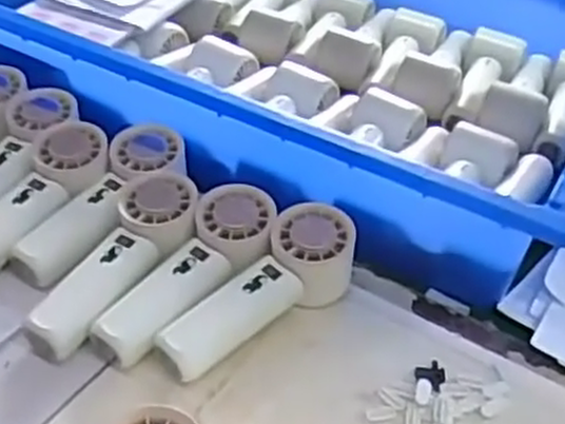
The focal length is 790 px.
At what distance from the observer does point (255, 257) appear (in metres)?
0.556

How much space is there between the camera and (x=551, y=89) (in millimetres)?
822

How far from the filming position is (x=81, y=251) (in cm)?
57.5

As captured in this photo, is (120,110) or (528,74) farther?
(528,74)

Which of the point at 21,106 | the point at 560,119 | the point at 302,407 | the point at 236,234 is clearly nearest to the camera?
the point at 302,407

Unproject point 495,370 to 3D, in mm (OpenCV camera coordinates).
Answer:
(143, 107, 533)

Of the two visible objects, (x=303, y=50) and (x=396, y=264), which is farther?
(x=303, y=50)

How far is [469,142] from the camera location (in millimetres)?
684

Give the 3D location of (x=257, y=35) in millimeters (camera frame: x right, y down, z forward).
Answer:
(-27, -193, 857)

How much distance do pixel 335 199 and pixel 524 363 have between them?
0.181 meters

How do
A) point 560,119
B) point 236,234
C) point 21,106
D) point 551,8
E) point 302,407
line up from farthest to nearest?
point 551,8
point 560,119
point 21,106
point 236,234
point 302,407

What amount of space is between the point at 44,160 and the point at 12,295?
0.115 meters

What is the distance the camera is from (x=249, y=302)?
528 mm

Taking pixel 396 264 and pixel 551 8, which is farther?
pixel 551 8

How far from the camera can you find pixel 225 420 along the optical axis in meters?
0.485

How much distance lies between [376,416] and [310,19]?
558mm

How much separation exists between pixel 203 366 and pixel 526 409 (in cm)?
20.9

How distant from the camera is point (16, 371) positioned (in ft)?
1.672

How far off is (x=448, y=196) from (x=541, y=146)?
23.6 centimetres

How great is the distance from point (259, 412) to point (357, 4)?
0.571 m

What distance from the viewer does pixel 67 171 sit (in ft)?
2.002

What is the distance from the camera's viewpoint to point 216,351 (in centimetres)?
51.1

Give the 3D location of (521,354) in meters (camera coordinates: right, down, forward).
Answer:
(0.165, 0.099, 0.548)
